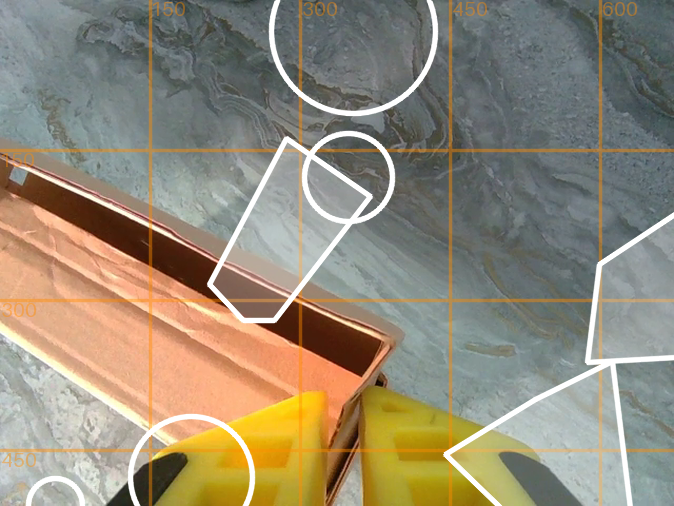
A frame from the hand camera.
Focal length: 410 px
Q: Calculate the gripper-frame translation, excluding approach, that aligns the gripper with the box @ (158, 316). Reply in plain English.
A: 5.3 cm to the left and 0.5 cm up in the gripper's own frame.
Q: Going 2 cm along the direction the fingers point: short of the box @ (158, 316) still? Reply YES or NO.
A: YES
